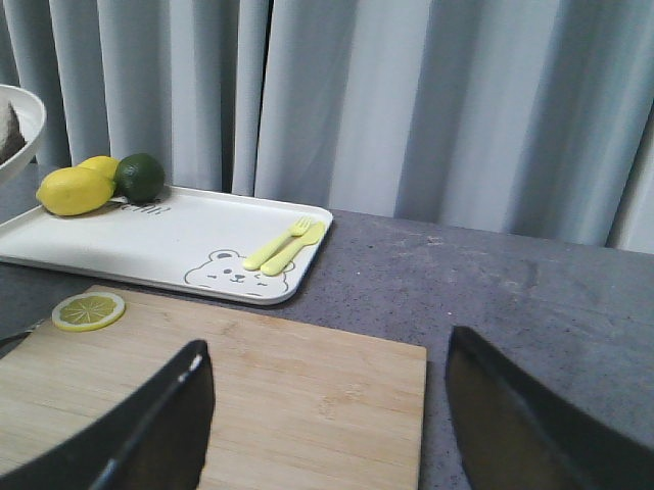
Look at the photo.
Prompt: Tool tip moves 10 centimetres along its heading. Still short of the wooden board located at (319, 405) afterwards?
Response: Yes.

Prompt: Report the horizontal and vertical correction that brings the gripper in line with the wooden board located at (319, 405). Give it in centimeters. Reply in plain English.
Response: That's 0.8 centimetres left and 17.5 centimetres down.

